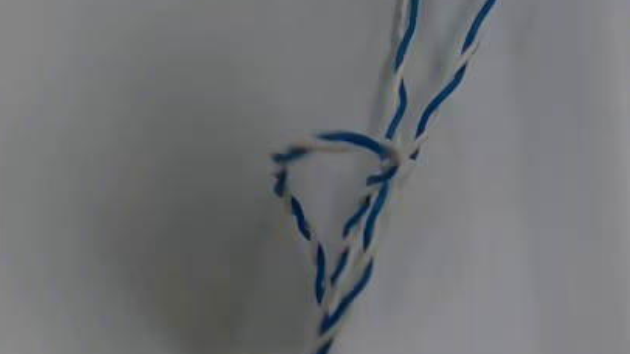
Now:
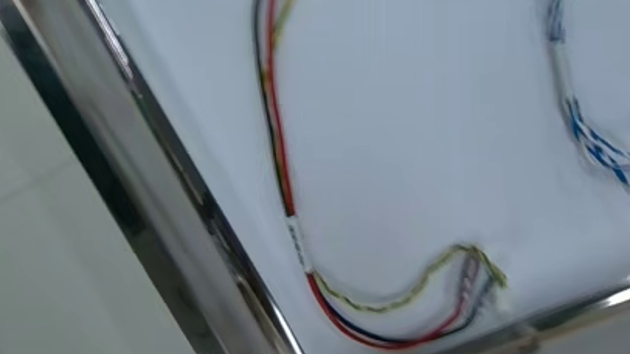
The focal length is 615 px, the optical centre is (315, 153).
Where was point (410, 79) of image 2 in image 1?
[16, 351]
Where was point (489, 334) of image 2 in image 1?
out of view
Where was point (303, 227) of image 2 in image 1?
out of view
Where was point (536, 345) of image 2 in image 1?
out of view
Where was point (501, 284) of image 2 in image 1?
out of view
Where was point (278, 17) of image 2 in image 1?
out of view
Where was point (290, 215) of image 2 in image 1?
out of view
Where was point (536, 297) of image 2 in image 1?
out of view
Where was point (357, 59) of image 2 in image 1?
out of view
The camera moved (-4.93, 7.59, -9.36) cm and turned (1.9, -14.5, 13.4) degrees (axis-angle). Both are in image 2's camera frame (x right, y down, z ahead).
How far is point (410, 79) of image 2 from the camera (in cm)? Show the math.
Match in image 1: (16, 351)
Lens distortion: small
Corrected for the turn = (16, 351) rotated by (-1.9, 14.5, -13.4) degrees = (238, 401)
Shift in y = 401 − 79 = 322 px
Pixels from centre = 401 − 153 = 248 px
Depth = (focal length × move down − pixels from centre × move ahead) ÷ shift = (615 × 7.59 − 248 × (-9.36)) ÷ 322 = (4667.85 − (-2321.28)) ÷ 322 = 6989.13 ÷ 322 = 21.7 cm
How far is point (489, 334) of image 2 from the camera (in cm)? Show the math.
Match in image 1: out of view, so can't triangulate
Depth ≈ 23.7 cm
